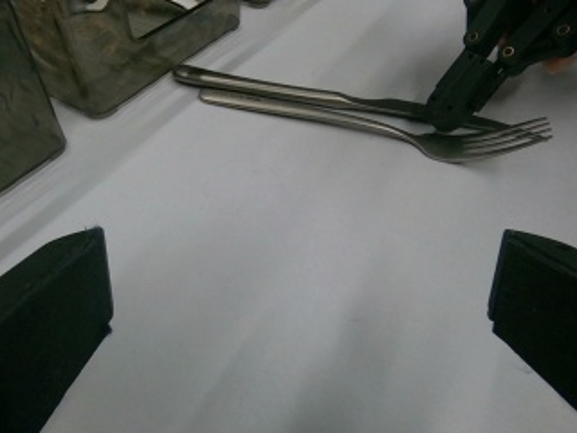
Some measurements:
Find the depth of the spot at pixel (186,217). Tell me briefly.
The distance between the lens and the spot at pixel (186,217) is 0.180 metres.
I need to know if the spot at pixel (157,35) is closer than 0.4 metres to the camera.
yes
